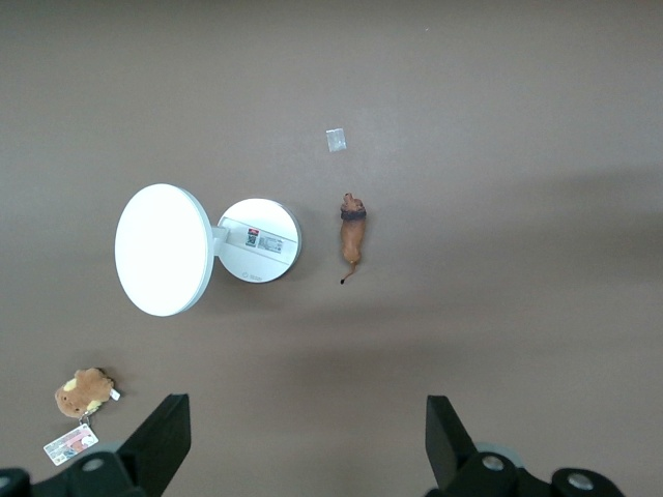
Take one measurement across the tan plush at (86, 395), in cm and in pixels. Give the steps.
Actual span ≈ 5.8 cm
Opposite edges: (71, 380), (98, 407)
Span in pixels = √((98 − 71)² + (407 − 380)²) = 38 px
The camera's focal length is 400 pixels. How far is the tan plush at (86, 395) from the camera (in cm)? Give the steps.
Distance = focal length × actual span / span in pixels = 400 × 5.8 / 38 = 61.1 cm
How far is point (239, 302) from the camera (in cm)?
60.2
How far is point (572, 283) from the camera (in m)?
0.57
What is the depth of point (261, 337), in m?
0.60
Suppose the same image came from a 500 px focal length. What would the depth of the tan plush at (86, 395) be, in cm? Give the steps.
Distance = focal length × actual span / span in pixels = 500 × 5.8 / 38 = 76.3 cm
